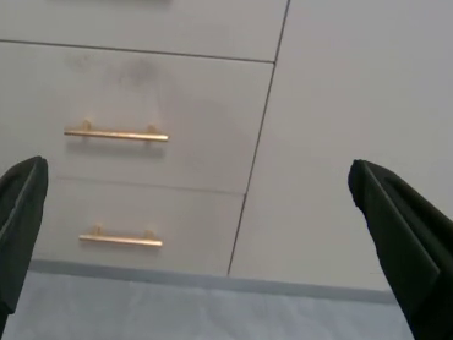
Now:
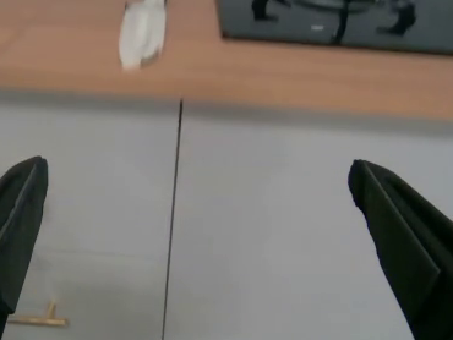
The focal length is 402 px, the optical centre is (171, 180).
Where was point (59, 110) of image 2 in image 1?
out of view
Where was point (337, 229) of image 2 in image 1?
[425, 45]
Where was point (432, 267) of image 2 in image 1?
on the gripper
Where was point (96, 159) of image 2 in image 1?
out of view
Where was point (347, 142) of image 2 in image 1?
out of view
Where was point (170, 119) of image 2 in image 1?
out of view
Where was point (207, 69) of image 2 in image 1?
out of view
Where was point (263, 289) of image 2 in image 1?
[342, 133]
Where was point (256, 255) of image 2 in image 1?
[343, 82]
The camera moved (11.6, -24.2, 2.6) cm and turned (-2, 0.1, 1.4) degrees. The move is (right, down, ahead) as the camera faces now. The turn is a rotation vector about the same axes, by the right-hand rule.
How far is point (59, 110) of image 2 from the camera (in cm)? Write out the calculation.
In image 1: out of view, so can't triangulate
Depth ≈ 34.8 cm
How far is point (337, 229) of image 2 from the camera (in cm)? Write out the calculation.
In image 1: (425, 45)
Lens distortion: small
Corrected for the turn = (425, 45) rotated by (2, -0.1, -1.4) degrees = (424, 23)
Disparity in y = 23 − 229 = -206 px
Pixels from centre = 23 − 180 = -157 px
Depth = (focal length × move down − pixels from centre × move ahead) ÷ disparity = (402 × (-24.2) − (-157) × 2.6) ÷ (-206) = (-9728.4 − (-408.2)) ÷ (-206) = -9320.2 ÷ (-206) = 45.2 cm
